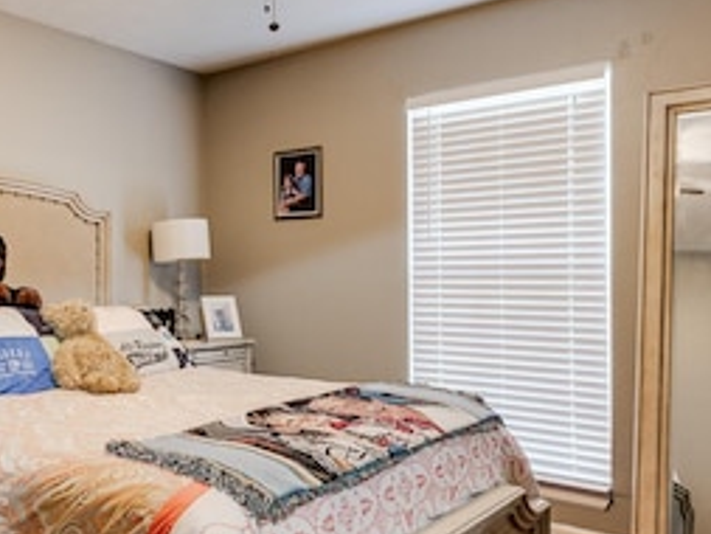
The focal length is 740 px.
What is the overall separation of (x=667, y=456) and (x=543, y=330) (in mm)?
738

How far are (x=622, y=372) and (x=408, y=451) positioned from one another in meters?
1.88

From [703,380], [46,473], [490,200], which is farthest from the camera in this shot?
[490,200]

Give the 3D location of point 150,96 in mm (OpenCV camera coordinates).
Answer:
(-1260, -1040, 4322)

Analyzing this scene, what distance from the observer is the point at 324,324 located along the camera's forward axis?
435 centimetres

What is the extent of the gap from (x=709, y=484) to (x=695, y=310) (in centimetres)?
67

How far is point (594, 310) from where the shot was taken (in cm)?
373

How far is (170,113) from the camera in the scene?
4487 mm

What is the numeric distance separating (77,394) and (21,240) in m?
1.23

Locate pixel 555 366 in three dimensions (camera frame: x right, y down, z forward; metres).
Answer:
(0.86, 0.47, 3.82)

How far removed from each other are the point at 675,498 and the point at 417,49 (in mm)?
2363

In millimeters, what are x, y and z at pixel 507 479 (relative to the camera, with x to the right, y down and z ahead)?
(459, 710, 2685)

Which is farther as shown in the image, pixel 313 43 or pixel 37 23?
pixel 313 43

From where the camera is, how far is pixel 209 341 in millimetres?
4046

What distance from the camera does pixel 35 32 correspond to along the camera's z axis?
355 centimetres

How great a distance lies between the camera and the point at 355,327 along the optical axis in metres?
4.26

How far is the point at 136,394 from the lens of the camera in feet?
8.58

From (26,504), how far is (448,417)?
1.34m

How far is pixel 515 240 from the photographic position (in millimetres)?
3908

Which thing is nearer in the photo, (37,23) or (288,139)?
(37,23)

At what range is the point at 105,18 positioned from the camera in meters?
3.60

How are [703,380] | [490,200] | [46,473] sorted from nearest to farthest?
1. [46,473]
2. [703,380]
3. [490,200]

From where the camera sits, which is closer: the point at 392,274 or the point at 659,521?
the point at 659,521
